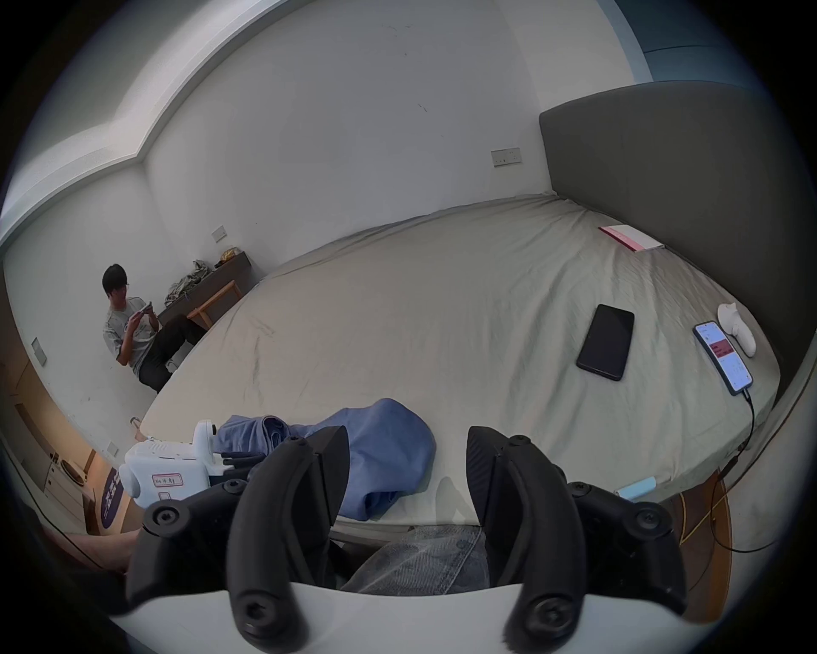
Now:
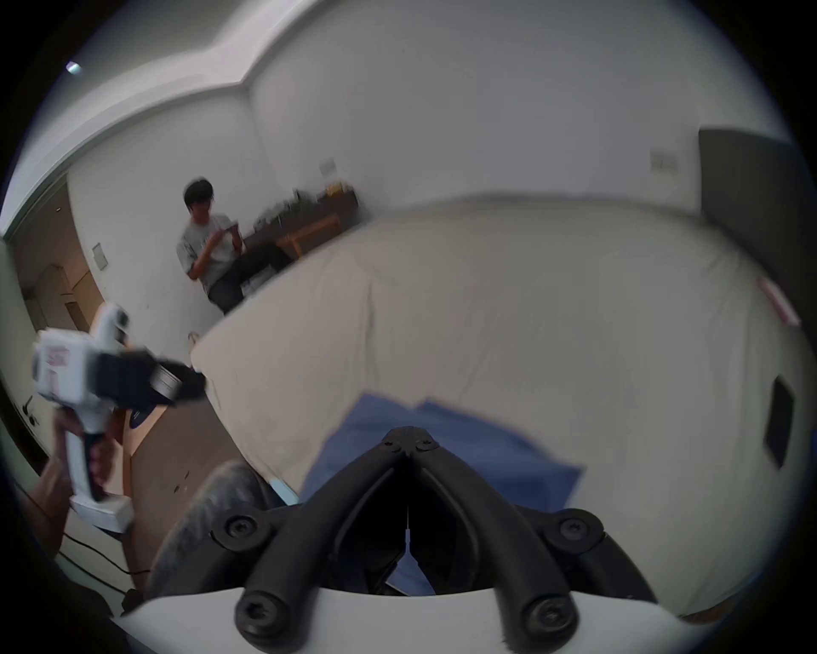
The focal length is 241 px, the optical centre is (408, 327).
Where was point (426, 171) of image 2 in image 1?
[301, 224]
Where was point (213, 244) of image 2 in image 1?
[133, 327]
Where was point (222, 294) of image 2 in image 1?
[151, 375]
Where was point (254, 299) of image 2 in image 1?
[178, 372]
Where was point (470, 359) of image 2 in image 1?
[308, 368]
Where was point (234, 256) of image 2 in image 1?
[153, 335]
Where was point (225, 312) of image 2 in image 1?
[157, 391]
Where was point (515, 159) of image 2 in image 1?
[370, 197]
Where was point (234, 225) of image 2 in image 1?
[148, 306]
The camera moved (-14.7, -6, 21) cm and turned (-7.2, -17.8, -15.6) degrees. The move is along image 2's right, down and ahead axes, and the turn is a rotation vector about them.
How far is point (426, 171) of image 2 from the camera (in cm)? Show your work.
Same point in image 1: (301, 224)
Lens distortion: too large to triangulate
Depth by eye ≈ 126.2 cm
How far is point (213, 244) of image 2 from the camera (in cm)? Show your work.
Same point in image 1: (133, 327)
Lens distortion: too large to triangulate
Depth by eye ≈ 109.6 cm
